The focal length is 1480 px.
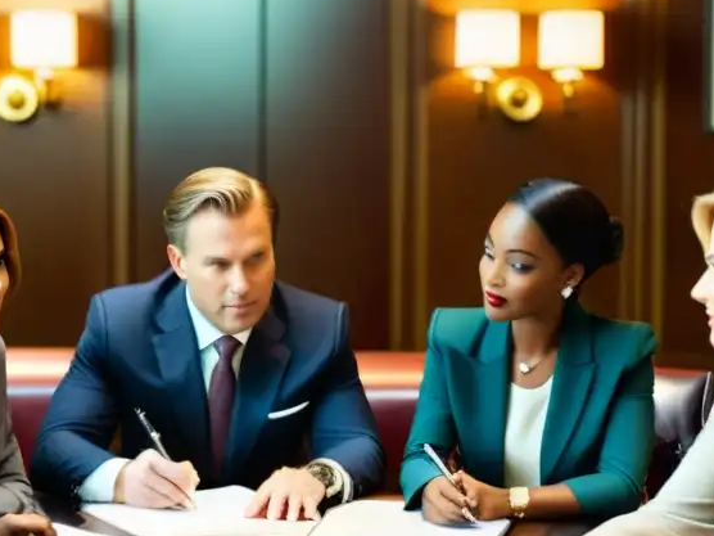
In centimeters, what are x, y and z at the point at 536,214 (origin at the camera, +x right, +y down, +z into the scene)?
(37, -11, 306)

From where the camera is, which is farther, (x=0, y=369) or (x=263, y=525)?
(x=0, y=369)

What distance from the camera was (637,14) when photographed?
241 inches

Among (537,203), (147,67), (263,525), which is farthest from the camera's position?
(147,67)

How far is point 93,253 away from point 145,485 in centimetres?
343

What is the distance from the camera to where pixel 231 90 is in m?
6.10

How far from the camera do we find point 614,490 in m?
2.87

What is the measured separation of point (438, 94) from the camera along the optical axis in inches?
240

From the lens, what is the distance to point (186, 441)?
330 cm

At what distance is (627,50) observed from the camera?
6124 millimetres

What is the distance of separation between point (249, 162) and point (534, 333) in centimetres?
315

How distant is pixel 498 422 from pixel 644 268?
323 cm

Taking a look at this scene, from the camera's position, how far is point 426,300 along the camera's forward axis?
6167 millimetres

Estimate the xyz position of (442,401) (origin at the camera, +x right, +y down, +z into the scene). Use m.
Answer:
(0.18, 0.28, 3.15)

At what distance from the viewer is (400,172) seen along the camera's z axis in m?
6.13

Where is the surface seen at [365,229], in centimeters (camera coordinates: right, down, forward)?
(3, -16, 615)

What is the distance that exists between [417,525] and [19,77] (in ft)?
12.5

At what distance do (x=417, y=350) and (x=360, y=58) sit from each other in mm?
1224

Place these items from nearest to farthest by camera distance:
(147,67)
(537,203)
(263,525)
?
(263,525) → (537,203) → (147,67)

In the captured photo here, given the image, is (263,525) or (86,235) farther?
(86,235)

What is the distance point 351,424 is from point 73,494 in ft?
2.16

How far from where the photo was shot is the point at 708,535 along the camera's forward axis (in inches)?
95.0
